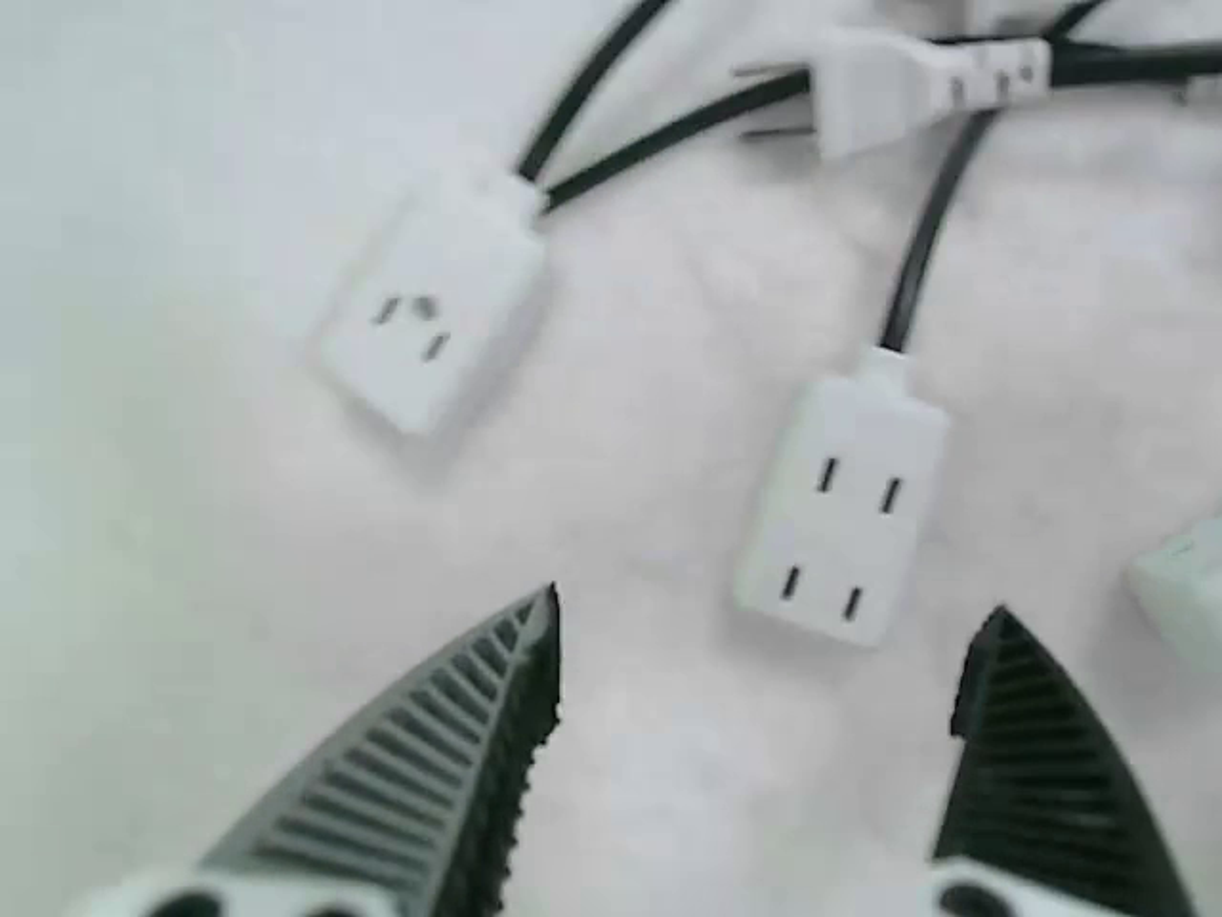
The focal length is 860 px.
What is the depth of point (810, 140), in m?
0.162
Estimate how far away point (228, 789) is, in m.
0.214
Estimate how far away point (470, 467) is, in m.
0.189
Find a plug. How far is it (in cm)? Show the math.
Pixel: (846, 501)
Endpoints: (805, 628), (892, 353)
Span in the image = sqrt((892 - 805)**2 + (628 - 353)**2) = 288 px
Actual span ~ 5.3 cm
Depth = focal length * actual span / span in the image = 860 * 5.3 / 288 = 15.8 cm
